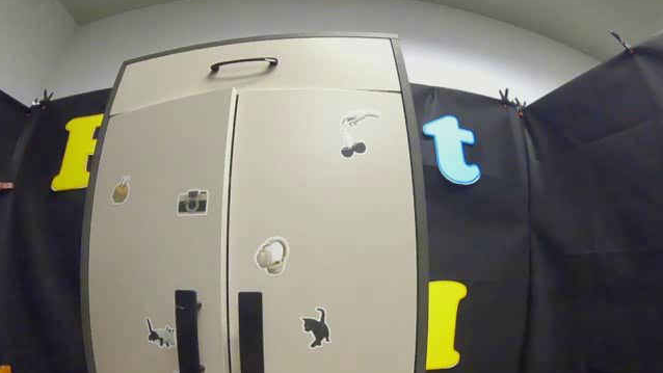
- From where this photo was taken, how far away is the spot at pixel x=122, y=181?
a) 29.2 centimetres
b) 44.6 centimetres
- b
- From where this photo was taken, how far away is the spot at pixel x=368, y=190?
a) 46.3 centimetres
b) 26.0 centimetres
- a
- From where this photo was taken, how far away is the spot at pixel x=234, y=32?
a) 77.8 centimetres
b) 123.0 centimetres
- b
